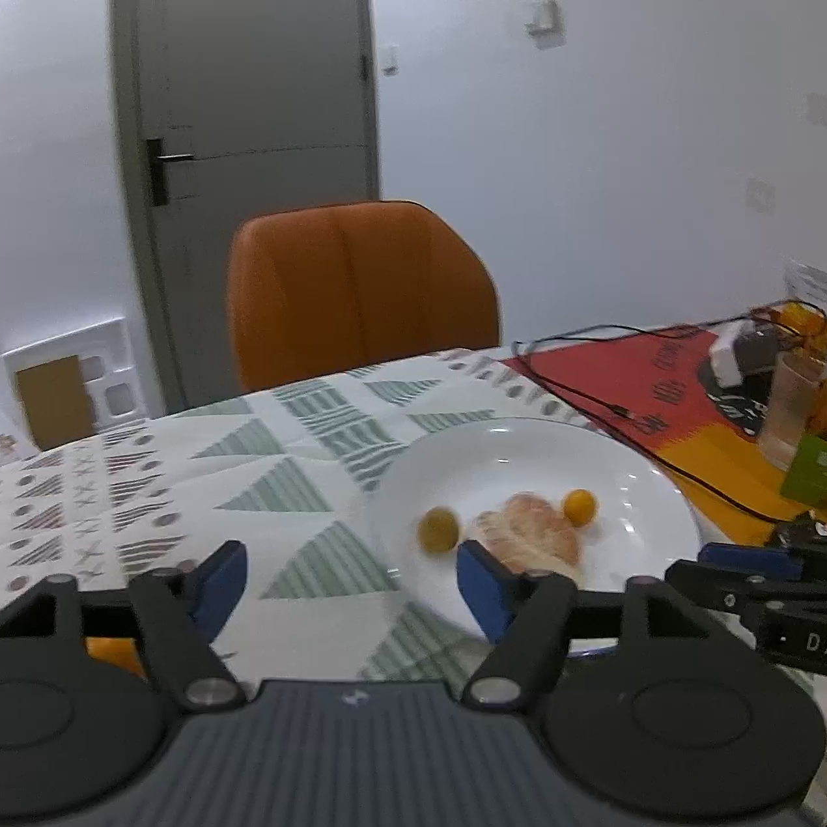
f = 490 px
Prompt: Need the farther of the yellow fruit near (437, 530) and the plate near (465, 468) from the camera.
Response: plate

Prompt: Does the yellow fruit near (437, 530) measure wider than 4.7 centimetres across? Answer yes or no.
Response: no

Prompt: Give me the direct distance from the yellow fruit near (437, 530) to the plate near (465, 468). [cm] No need to be exact.
Response: 8

